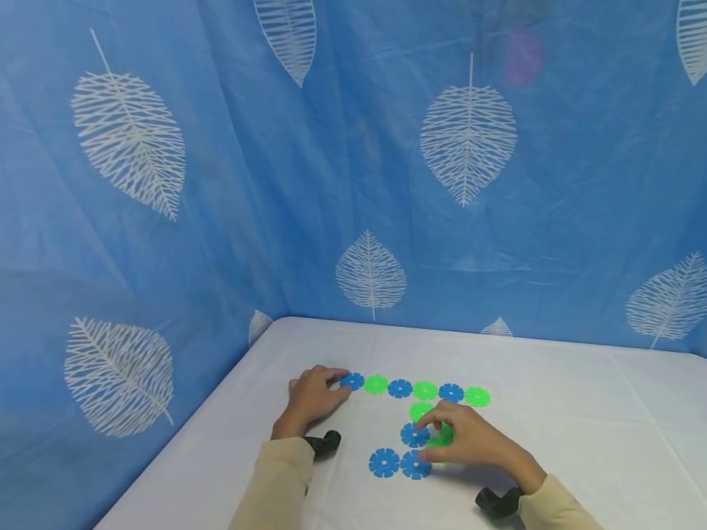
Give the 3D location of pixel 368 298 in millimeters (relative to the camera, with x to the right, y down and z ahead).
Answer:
(38, 90, 825)

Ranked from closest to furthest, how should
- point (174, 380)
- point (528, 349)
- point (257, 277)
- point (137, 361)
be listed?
point (137, 361) → point (174, 380) → point (528, 349) → point (257, 277)

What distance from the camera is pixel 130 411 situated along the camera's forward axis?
20.88 inches

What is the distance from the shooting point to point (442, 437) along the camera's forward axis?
0.55m

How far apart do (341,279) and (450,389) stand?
0.35 m

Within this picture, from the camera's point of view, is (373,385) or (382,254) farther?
(382,254)

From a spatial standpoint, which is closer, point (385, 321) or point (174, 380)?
point (174, 380)

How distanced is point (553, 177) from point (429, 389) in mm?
496

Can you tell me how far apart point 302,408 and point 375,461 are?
0.15 meters

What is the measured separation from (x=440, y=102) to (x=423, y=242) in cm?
29.2

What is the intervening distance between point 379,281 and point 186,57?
1.838ft

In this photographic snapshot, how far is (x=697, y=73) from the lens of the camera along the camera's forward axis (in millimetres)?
450

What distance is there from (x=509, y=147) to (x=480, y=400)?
51.4 centimetres

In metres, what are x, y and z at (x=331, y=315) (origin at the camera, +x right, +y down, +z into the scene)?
(-0.054, 0.144, 0.892)

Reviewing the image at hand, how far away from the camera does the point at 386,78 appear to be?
0.57 metres

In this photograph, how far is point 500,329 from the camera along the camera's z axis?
773 millimetres

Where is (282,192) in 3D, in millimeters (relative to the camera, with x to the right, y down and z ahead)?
(-144, -166, 734)

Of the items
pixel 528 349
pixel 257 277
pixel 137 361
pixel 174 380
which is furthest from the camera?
pixel 257 277

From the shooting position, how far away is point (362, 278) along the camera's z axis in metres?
0.80

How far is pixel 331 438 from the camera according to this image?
1.831ft

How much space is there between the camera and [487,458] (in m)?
0.44

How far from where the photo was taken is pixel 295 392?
25.38 inches
